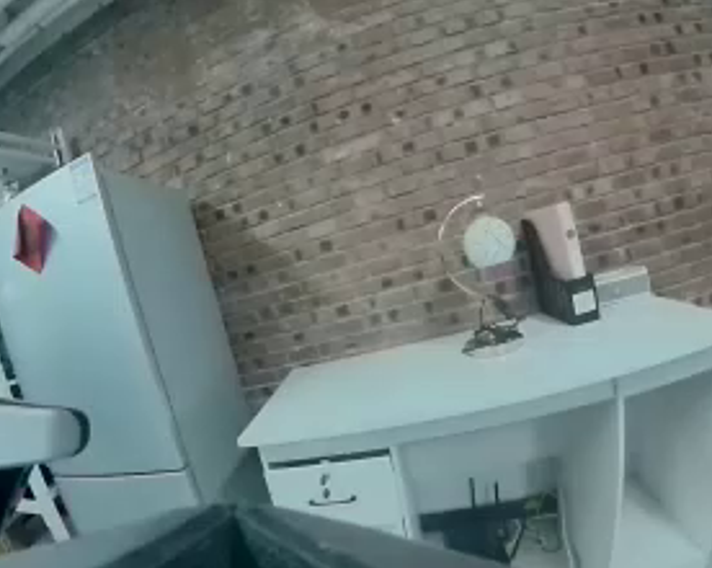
**Question:** How far is point (x=305, y=311) away from point (x=272, y=419) (feet)? Number only.
**Answer:** 1.7

**Question:** How far is point (x=21, y=127) away from point (x=297, y=385) (feet)? Number only.
**Answer:** 5.9

**Question:** How far is point (x=468, y=293) away from point (x=545, y=440) (feet)? Number only.
**Answer:** 1.8

**Question:** Looking at this photo, what's the depth of point (x=297, y=385) (feet)? Number only.
**Answer:** 3.9

**Question:** Which is closer to the camera if you compare point (x=272, y=419) and point (x=21, y=127)?
**Answer:** point (x=272, y=419)

**Question:** I need to know if point (x=545, y=440) is closer than 7 ft to the camera. Answer yes or no.
**Answer:** Yes

**Question:** Check which of point (x=334, y=414) and point (x=468, y=293) is farther from the camera.
**Answer:** point (x=468, y=293)

